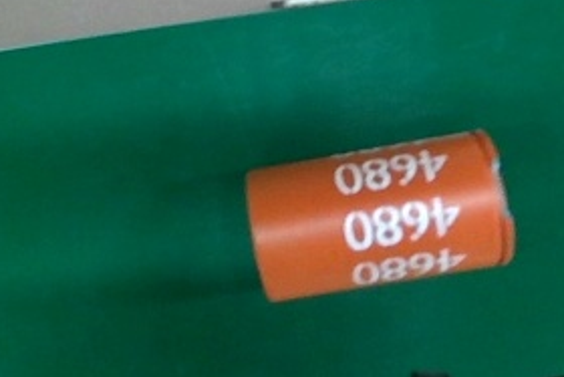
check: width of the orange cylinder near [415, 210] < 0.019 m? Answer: no
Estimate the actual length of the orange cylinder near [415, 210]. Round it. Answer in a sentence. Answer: Tip to tip, the orange cylinder near [415, 210] measures about 0.08 m.
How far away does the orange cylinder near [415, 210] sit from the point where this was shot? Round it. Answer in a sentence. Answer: From the viewpoint of this photo, the orange cylinder near [415, 210] is 0.25 m away.
